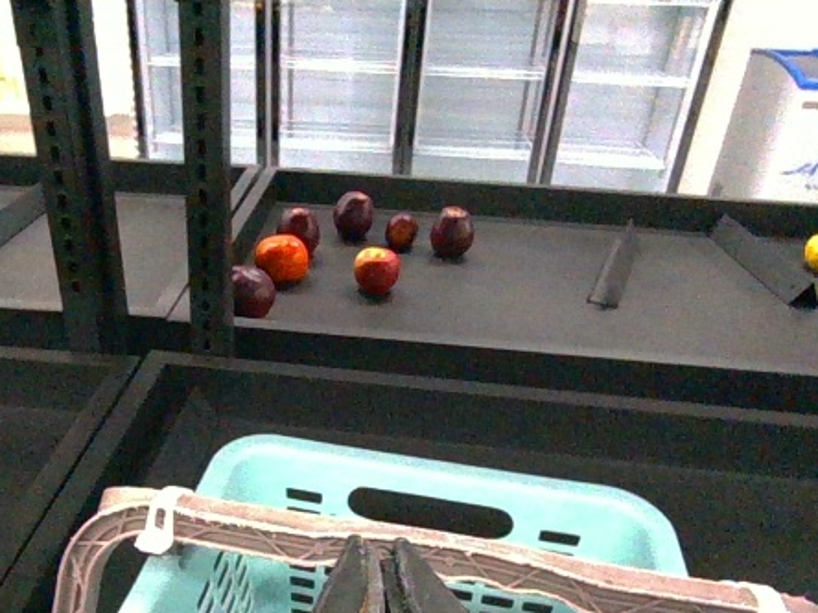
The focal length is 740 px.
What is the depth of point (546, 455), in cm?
80.5
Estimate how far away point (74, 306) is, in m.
0.854
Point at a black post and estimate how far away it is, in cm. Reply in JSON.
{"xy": [212, 242], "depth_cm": 79.1}
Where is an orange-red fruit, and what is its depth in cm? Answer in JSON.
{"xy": [282, 254], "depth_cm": 122.0}
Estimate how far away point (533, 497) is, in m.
0.448
